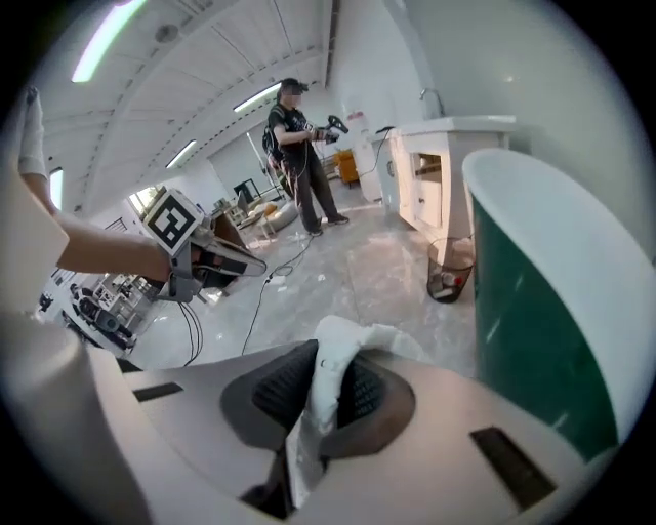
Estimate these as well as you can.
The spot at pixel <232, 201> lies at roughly 4.114 metres from the camera.
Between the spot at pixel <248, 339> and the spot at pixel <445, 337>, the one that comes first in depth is the spot at pixel <445, 337>.
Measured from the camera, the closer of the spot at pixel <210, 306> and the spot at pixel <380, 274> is the spot at pixel <380, 274>.
